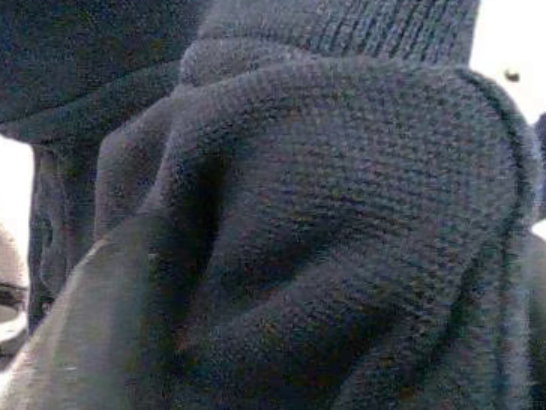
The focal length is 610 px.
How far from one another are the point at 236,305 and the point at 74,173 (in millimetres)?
68

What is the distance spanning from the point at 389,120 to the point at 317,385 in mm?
32

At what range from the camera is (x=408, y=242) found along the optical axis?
0.201 ft

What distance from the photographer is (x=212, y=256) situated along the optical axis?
0.280 feet

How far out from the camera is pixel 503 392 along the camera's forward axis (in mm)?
60

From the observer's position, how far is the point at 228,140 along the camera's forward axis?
0.251 feet

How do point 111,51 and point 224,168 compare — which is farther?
point 111,51

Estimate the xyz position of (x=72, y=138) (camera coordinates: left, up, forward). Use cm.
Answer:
(4.4, 1.4, 13.0)

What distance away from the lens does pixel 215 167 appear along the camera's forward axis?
0.080m

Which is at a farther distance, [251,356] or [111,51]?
[111,51]

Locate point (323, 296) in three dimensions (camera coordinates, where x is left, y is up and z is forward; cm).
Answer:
(-0.5, -1.0, 6.6)

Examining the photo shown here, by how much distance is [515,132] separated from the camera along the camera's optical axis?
63mm

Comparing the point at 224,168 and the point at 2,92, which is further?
the point at 2,92

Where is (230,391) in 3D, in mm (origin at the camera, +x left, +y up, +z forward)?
(6, -26, 83)

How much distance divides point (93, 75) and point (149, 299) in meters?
0.065

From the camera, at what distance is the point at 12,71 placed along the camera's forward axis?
126 mm

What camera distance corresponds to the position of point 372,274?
0.205 feet

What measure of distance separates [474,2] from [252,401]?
0.058 m

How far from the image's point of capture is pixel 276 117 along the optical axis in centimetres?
7.1

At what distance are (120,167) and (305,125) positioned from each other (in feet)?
0.157
